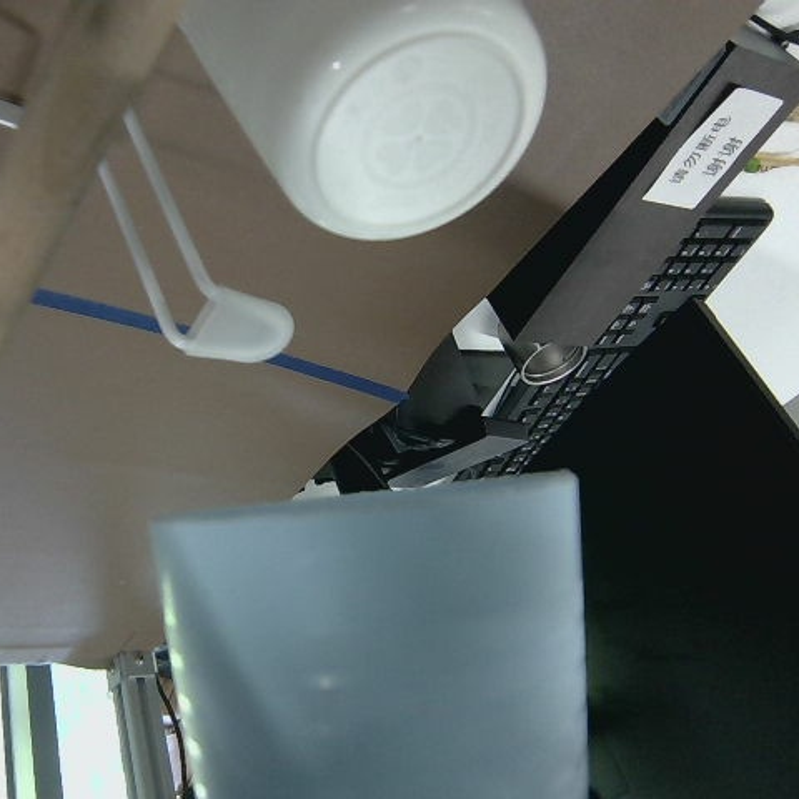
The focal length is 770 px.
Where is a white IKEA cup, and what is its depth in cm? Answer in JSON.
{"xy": [388, 112], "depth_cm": 14.5}
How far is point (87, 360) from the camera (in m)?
0.398
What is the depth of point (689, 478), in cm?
44.9
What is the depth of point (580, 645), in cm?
11.5
